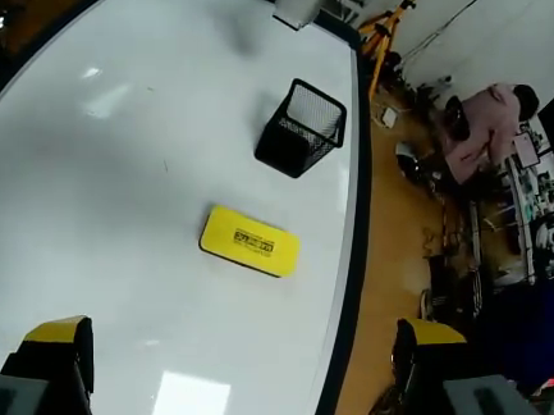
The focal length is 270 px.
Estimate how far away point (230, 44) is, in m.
0.429
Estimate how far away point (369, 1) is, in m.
1.486
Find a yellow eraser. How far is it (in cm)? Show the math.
Position in the image: (233, 237)
Endpoints: (205, 225), (296, 259)
Apparent size = sqrt((296 - 205)^2 + (259 - 225)^2) = 97 px
Real size ≈ 11.0 cm
Distance from the camera = focal length * real size / apparent size = 270 * 11.0 / 97 = 30.6 cm
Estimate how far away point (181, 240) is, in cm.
29.3
